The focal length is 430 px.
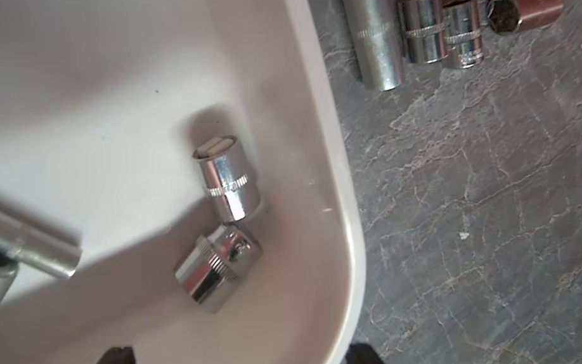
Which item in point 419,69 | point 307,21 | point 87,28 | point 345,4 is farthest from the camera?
point 419,69

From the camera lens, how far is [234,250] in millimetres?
169

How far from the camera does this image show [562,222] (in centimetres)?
26.4

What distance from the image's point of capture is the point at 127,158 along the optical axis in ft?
0.512

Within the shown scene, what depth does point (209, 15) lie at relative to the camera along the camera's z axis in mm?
151

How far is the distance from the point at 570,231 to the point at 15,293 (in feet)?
0.931

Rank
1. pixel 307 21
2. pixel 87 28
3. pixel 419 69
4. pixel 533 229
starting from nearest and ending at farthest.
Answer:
pixel 307 21 < pixel 87 28 < pixel 419 69 < pixel 533 229

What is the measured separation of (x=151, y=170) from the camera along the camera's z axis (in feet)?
0.528

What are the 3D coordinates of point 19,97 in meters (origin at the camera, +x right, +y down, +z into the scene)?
(-0.094, -0.027, 0.135)

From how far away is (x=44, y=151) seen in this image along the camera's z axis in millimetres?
144

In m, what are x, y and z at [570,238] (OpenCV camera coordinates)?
(0.156, 0.027, 0.270)

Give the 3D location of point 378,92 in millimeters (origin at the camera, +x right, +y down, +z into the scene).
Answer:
(37, -38, 192)

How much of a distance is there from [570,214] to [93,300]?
254 millimetres

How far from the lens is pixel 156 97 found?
0.504 ft

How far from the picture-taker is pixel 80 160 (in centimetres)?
15.0

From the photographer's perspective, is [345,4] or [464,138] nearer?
[345,4]

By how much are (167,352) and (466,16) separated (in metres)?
0.173

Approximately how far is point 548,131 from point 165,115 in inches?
7.80

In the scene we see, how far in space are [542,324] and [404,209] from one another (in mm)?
129

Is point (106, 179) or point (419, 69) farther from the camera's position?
point (419, 69)

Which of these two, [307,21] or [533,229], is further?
[533,229]

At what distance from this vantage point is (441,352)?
257 mm

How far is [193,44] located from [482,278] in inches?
7.68
